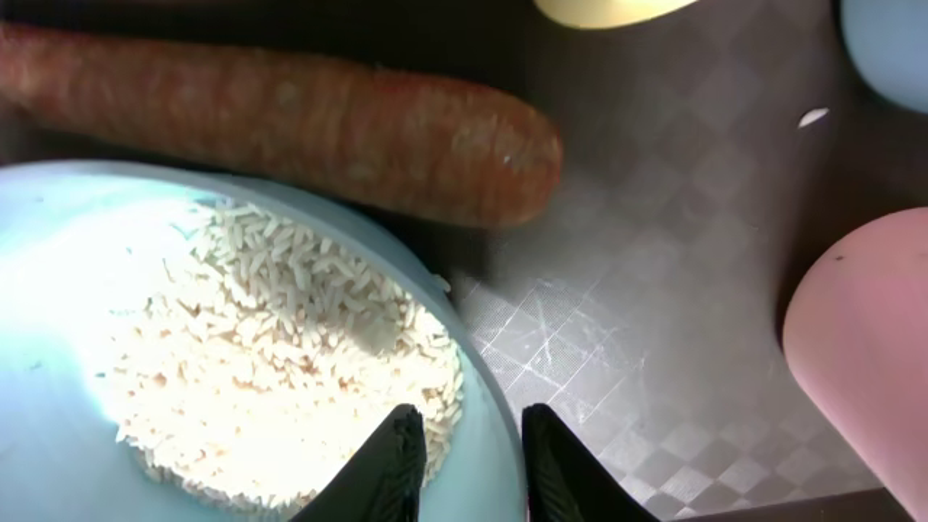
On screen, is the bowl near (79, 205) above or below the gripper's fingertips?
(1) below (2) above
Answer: (2)
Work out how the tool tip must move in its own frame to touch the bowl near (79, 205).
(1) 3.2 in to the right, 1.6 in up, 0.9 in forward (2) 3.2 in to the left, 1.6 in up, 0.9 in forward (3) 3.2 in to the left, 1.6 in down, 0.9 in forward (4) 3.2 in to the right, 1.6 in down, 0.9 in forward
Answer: (2)
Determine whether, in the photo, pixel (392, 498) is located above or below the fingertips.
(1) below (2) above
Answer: (1)
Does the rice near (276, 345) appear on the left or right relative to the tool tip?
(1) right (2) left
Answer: (2)
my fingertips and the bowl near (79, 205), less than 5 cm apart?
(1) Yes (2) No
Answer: (2)
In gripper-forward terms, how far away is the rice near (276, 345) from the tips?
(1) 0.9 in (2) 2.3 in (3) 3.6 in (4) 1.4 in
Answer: (1)
